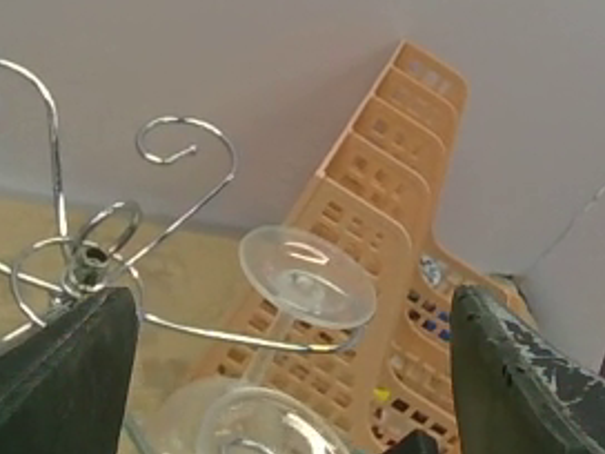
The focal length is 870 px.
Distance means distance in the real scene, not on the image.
**How far is it from the spot at (74, 176) over to the spot at (263, 54)?**
about 0.231m

**Is the camera closer to the spot at (590, 196) than to the spot at (276, 61)?**
no

**Give me the depth of the spot at (74, 176).**
about 0.888m

